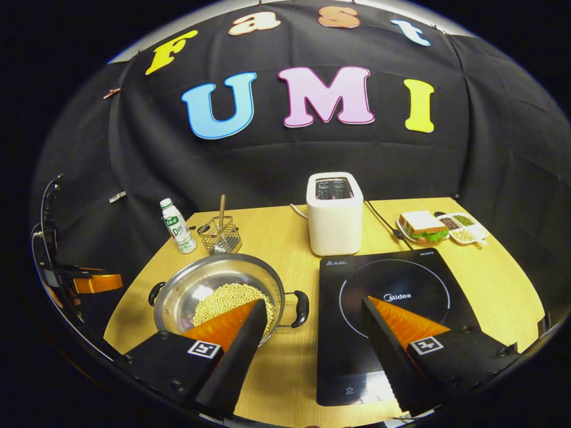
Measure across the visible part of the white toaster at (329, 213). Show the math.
Physical size: about 12.4 cm
Endpoints: (306, 214), (362, 212)
Size in the image = sqrt((362 - 306)^2 + (214 - 212)^2) = 56 px
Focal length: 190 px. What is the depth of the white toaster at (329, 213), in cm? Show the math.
Depth = focal length * physical size / size in the image = 190 * 12.4 / 56 = 42.1 cm
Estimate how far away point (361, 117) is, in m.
0.662
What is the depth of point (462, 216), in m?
0.519
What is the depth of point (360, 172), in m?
0.801
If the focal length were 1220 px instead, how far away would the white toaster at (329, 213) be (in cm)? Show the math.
Depth = focal length * physical size / size in the image = 1220 * 12.4 / 56 = 270.1 cm
